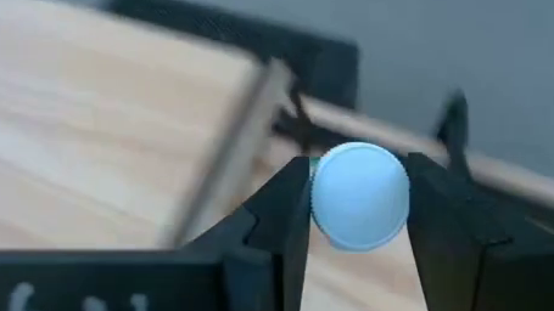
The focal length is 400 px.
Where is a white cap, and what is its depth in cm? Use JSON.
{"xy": [361, 188], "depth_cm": 9.6}
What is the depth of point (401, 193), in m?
0.10
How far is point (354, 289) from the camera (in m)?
0.33
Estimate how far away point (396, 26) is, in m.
1.34
